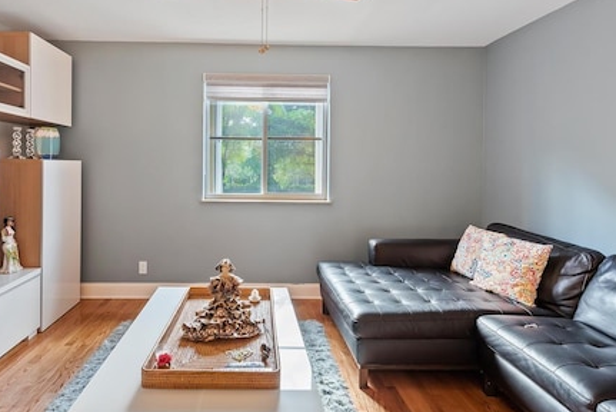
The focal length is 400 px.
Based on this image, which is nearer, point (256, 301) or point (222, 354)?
point (222, 354)

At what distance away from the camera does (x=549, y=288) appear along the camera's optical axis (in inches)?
103

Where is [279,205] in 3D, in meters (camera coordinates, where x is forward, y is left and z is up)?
(3.66, 0.28, 0.02)

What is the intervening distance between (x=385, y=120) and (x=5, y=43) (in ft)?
10.3

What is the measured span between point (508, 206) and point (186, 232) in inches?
110

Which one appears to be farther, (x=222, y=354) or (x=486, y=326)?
(x=486, y=326)

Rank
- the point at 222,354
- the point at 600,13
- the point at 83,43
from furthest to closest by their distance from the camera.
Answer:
the point at 83,43, the point at 600,13, the point at 222,354

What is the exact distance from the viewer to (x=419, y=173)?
12.6 feet

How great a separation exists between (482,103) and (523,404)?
266 cm

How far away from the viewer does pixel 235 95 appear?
11.4 ft

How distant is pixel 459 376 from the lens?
8.61 feet

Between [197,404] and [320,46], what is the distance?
3.08m

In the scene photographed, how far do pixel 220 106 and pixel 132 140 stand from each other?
2.85ft

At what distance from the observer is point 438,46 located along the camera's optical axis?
3692 mm

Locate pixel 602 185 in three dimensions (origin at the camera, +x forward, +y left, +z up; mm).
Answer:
(2662, -1768, 144)

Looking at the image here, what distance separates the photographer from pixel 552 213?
309 cm

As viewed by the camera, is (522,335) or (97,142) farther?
(97,142)

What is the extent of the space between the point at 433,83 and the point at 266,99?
156 cm

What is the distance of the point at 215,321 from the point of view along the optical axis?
192cm

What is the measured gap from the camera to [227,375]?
1547mm

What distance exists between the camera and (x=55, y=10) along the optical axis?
2.51m

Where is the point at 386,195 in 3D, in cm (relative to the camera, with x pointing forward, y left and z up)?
(380, -70, 12)

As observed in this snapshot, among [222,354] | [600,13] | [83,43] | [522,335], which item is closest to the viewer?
[222,354]
